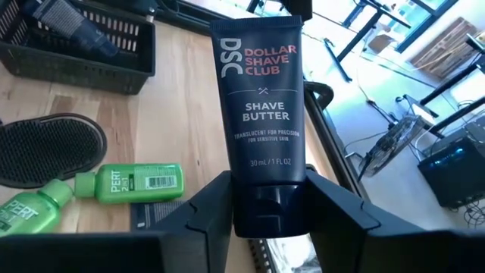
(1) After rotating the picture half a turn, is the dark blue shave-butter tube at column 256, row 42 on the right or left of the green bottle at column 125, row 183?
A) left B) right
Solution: A) left
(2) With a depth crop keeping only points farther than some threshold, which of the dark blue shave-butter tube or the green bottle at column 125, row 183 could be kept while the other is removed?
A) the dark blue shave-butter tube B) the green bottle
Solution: B) the green bottle
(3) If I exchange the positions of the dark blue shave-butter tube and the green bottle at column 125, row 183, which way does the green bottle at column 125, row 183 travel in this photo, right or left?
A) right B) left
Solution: A) right
